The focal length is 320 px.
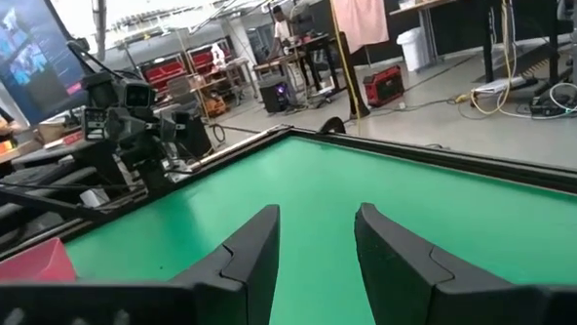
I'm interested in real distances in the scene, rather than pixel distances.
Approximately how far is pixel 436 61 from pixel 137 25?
433.9 cm

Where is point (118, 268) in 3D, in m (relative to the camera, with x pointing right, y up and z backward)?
(-0.271, -0.169, -0.500)

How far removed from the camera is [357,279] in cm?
32.7

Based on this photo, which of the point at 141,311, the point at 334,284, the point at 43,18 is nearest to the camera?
the point at 141,311

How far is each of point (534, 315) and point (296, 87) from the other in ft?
13.787

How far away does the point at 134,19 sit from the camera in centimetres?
482.6

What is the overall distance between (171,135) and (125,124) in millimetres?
95

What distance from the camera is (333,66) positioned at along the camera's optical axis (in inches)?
147.71

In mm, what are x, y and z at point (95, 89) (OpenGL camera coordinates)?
(-362, 137, -589)

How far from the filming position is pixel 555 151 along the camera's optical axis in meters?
1.680

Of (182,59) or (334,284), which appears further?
(182,59)

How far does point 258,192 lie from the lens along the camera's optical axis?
0.608 metres

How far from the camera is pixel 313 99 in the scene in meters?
4.036

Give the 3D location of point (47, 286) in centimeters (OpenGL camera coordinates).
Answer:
(-2.7, -1.4, -3.6)

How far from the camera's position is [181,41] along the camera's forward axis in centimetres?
511.6

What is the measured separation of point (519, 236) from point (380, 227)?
316mm

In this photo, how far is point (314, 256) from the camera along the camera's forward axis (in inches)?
15.07

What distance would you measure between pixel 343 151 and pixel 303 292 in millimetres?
398

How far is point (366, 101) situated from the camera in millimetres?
3286

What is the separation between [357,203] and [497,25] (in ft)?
9.585

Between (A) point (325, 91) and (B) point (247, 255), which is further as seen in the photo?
(A) point (325, 91)

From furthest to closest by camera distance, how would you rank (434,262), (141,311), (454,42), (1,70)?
1. (454,42)
2. (1,70)
3. (434,262)
4. (141,311)
